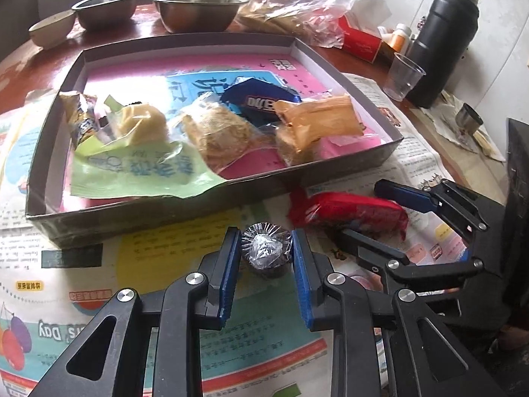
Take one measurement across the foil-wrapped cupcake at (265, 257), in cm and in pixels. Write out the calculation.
Physical span ≈ 2.9 cm
Edges: (265, 277), (267, 222)
Span in the image = √((267 - 265)² + (277 - 222)²) = 55 px
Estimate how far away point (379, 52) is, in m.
0.476
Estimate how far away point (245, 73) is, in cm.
25.7
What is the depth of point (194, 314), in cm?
6.5
